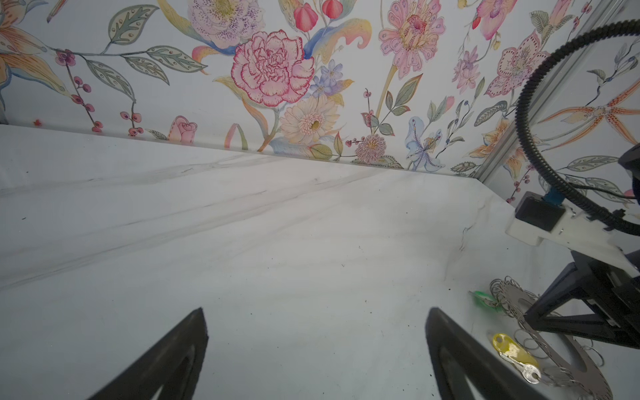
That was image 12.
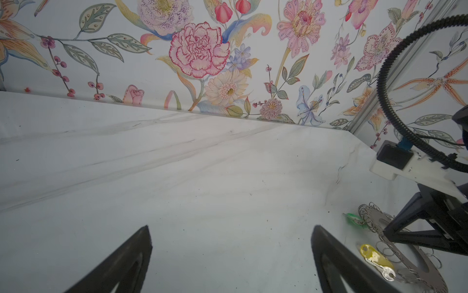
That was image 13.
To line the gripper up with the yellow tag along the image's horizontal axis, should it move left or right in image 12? right
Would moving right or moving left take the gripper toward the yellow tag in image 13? right
